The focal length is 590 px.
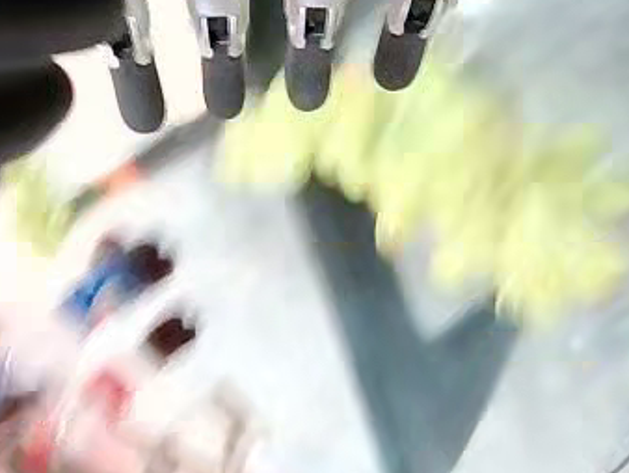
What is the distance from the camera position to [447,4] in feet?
0.411

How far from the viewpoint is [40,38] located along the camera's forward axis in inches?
2.10

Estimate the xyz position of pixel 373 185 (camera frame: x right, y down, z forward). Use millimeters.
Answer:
(37, -33, 387)

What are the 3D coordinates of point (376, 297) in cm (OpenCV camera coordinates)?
(5.2, 5.2, 51.1)

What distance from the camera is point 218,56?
136mm

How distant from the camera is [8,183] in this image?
723 millimetres

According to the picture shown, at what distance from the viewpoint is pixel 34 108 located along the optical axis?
5.7 cm

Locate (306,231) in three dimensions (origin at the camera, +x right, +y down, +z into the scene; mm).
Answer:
(-7, -4, 485)

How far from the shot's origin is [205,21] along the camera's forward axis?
4.97 inches

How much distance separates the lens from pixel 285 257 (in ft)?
1.687

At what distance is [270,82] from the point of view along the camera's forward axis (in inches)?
15.69

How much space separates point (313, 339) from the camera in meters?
0.552
